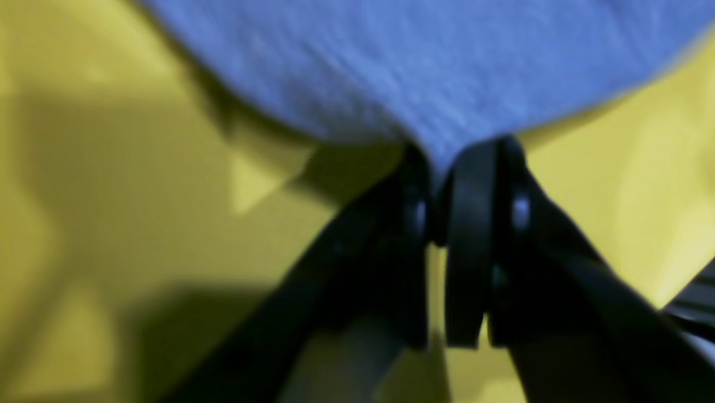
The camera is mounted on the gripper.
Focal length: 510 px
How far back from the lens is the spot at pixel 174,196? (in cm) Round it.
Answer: About 14 cm.
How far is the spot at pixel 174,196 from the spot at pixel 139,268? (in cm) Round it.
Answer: About 2 cm.
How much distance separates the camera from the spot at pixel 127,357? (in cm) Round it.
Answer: About 13 cm.
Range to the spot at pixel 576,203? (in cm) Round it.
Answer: About 15 cm.
